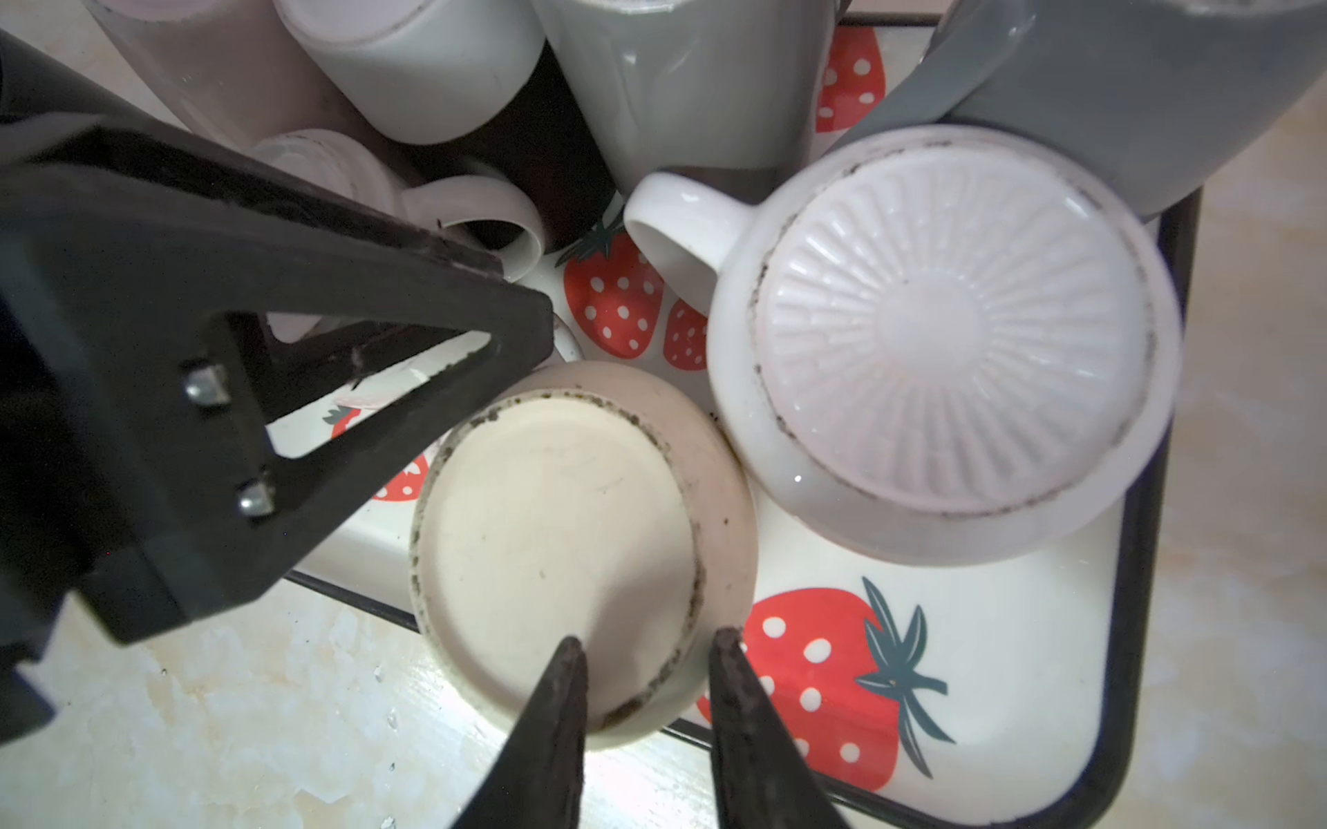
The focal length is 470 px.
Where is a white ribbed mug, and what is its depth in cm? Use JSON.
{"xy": [947, 323], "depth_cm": 9.4}
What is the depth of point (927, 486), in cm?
9.2
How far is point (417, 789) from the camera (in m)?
0.201
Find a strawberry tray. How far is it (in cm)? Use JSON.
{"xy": [1020, 646], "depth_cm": 15.8}
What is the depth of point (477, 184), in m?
0.157
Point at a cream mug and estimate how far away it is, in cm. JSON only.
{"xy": [560, 546], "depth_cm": 10.2}
